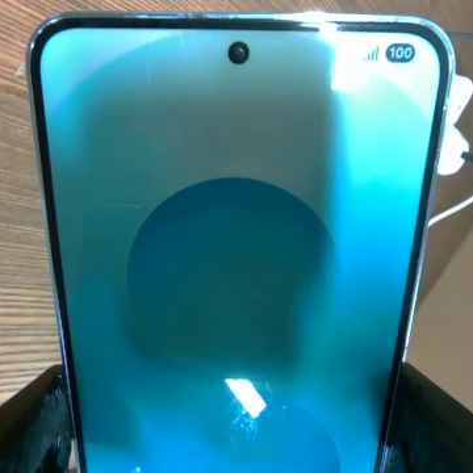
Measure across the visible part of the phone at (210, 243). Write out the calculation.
Physical size: about 7.0 cm
Opposite edges: (49, 243), (423, 243)
Size in pixels = 423 - 49 = 374 px
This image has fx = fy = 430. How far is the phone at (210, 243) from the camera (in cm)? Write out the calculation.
Distance = focal length * physical size / size in pixels = 430 * 7.0 / 374 = 8.0 cm
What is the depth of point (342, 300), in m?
0.08
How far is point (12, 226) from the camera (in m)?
0.26
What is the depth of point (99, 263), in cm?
8.1
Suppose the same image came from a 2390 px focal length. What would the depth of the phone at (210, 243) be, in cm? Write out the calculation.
Distance = focal length * physical size / size in pixels = 2390 * 7.0 / 374 = 44.7 cm
